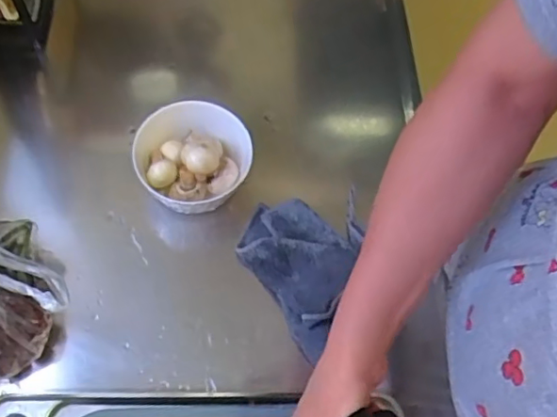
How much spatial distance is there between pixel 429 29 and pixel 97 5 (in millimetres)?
578

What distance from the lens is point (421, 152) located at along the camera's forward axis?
1.367 ft

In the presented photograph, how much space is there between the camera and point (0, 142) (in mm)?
846

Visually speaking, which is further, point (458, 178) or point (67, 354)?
point (67, 354)

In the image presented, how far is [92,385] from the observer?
1.825 feet

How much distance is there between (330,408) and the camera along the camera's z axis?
43.4 cm

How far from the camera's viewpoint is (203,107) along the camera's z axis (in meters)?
0.626

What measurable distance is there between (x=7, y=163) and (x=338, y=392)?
2.264 ft

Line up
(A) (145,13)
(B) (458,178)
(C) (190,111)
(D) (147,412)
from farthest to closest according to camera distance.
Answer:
(A) (145,13)
(C) (190,111)
(D) (147,412)
(B) (458,178)

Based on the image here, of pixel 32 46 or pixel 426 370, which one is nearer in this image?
pixel 426 370

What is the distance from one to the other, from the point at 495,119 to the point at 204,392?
0.367 metres

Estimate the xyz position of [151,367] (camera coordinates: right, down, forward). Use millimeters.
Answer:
(-131, 163, 570)

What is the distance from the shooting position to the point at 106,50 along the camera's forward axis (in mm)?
1033

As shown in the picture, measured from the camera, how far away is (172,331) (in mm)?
585

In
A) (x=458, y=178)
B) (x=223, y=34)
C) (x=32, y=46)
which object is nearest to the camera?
(x=458, y=178)

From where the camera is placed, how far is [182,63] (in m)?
1.162

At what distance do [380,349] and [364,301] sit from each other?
1.52 inches

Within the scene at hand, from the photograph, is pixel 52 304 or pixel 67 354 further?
pixel 67 354

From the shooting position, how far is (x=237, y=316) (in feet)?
1.971

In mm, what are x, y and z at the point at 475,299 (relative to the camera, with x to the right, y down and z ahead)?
(153, 72, 468)

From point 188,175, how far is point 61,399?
26.6cm

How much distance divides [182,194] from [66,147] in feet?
1.263

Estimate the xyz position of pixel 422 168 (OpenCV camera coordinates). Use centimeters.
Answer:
(10.1, -2.9, 41.9)
